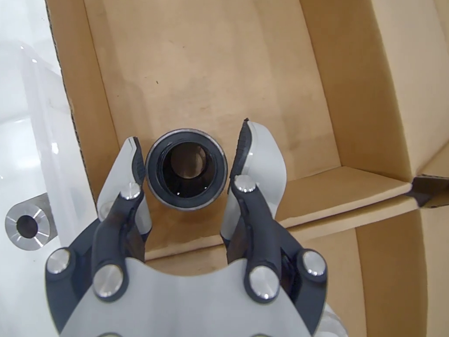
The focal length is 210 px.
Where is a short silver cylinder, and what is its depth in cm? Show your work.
Location: (29, 225)
Opposite edges: (22, 202), (38, 248)
Apparent size = √((38 − 22)² + (248 − 202)²) = 49 px
Actual size ≈ 3.7 cm
Distance from the camera = focal length × actual size ÷ apparent size = 210 × 3.7 ÷ 49 = 15.9 cm
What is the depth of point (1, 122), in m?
0.200
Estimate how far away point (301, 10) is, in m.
0.192
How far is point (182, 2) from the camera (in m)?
0.194
